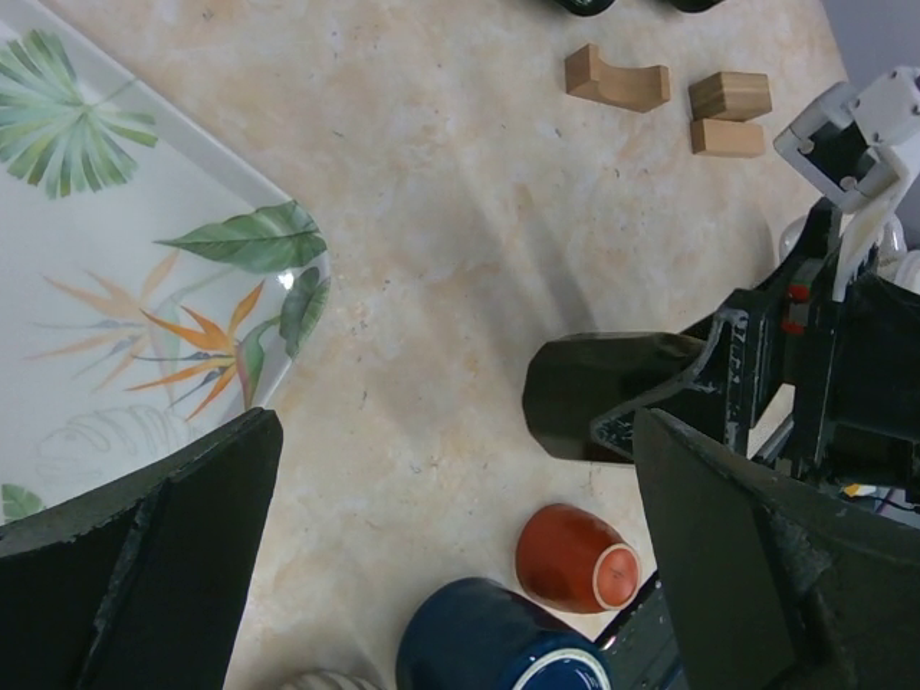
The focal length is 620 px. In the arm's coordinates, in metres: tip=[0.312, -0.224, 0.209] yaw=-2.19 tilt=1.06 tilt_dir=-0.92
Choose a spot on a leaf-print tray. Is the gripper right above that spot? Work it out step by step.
Leaf-print tray: at (82, 272)
Going straight down, the gripper lands at: (274, 420)
Gap right in the image ≈ -0.088 m
Gap up in the image ≈ 0.065 m
Image right, in the arm's axes = (cos(yaw), sin(yaw)) = (cos(-2.19), sin(-2.19)) = (-0.580, -0.814)
Image up, in the arm's axes = (-sin(yaw), cos(yaw)) = (0.814, -0.580)
Move = gap right × image right + gap up × image up = -0.088 × (-0.580, -0.814) + 0.065 × (0.814, -0.580) = (0.104, 0.034) m
Goal = tip + move = (0.312, -0.224) + (0.104, 0.034) = (0.416, -0.190) m
Distance to move = √(0.104² + 0.034²) = 0.109 m
Lined up (within 0.02 m)? 0.109 ≥ 0.02, so no
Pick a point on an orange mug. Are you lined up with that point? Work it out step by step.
Orange mug: at (577, 561)
Going straight down, the gripper lands at: (274, 420)
Gap right in the image ≈ 0.167 m
Gap up in the image ≈ -0.079 m
Image right, in the arm's axes = (cos(yaw), sin(yaw)) = (cos(-2.19), sin(-2.19)) = (-0.580, -0.814)
Image up, in the arm's axes = (-sin(yaw), cos(yaw)) = (0.814, -0.580)
Move = gap right × image right + gap up × image up = 0.167 × (-0.580, -0.814) + (-0.079) × (0.814, -0.580) = (-0.161, -0.090) m
Goal = tip + move = (0.312, -0.224) + (-0.161, -0.090) = (0.151, -0.314) m
Distance to move = √((-0.161)² + (-0.090)²) = 0.184 m
Lined up (within 0.02 m)? 0.184 ≥ 0.02, so no
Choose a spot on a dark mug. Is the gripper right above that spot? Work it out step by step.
Dark mug: at (483, 640)
Going straight down, the gripper lands at: (274, 420)
Gap right in the image ≈ 0.097 m
Gap up in the image ≈ -0.108 m
Image right, in the arm's axes = (cos(yaw), sin(yaw)) = (cos(-2.19), sin(-2.19)) = (-0.580, -0.814)
Image up, in the arm's axes = (-sin(yaw), cos(yaw)) = (0.814, -0.580)
Move = gap right × image right + gap up × image up = 0.097 × (-0.580, -0.814) + (-0.108) × (0.814, -0.580) = (-0.144, -0.016) m
Goal = tip + move = (0.312, -0.224) + (-0.144, -0.016) = (0.168, -0.240) m
Distance to move = √((-0.144)² + (-0.016)²) = 0.145 m
Lined up (within 0.02 m)? 0.145 ≥ 0.02, so no
